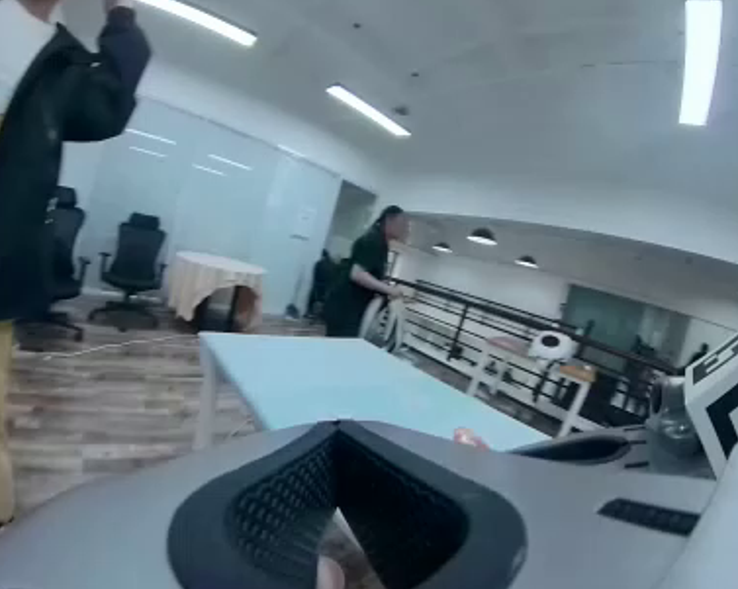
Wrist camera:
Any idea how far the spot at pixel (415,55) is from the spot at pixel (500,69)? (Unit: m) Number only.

0.89

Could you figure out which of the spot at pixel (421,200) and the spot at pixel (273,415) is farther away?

spot at pixel (421,200)

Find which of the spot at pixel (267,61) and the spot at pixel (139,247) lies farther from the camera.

spot at pixel (267,61)

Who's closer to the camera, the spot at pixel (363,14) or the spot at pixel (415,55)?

spot at pixel (363,14)

